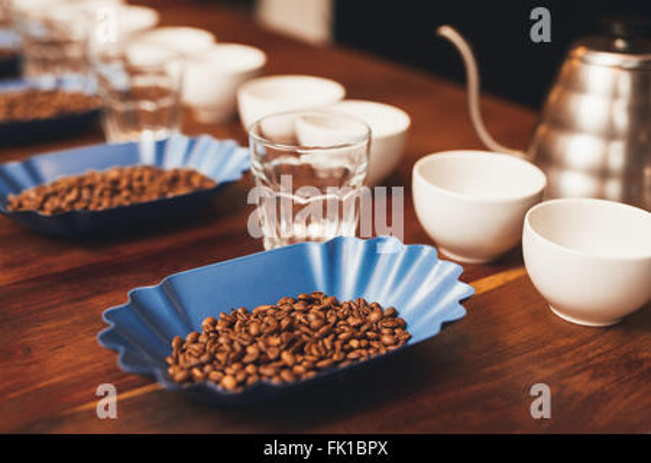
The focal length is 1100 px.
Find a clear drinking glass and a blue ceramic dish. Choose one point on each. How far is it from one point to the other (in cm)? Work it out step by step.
Clear drinking glass: pixel (307, 175), depth ≈ 78.2 cm
Blue ceramic dish: pixel (265, 284), depth ≈ 71.5 cm
Gap in the image plane ≈ 7.8 cm
Depth gap = 78.2 - 71.5 = 6.7 cm
Distance = sqrt(gap in the image plane^2 + depth gap^2) = sqrt(7.8^2 + 6.7^2) = 10.3 cm
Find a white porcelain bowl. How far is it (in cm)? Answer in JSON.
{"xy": [475, 201], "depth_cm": 74.7}
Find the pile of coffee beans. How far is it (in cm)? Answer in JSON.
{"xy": [285, 340], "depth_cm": 66.1}
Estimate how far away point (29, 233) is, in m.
0.825
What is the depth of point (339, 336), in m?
0.662
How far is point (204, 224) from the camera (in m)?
0.843
